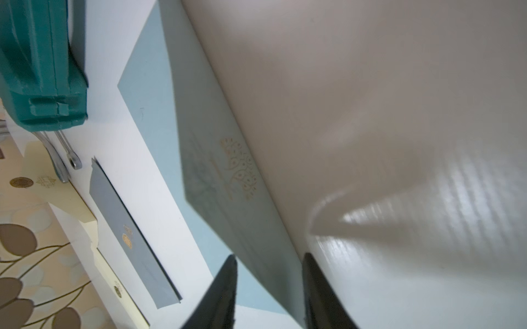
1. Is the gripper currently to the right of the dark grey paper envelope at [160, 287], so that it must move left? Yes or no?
Yes.
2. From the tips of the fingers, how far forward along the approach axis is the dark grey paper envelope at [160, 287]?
Still 10.2 centimetres.
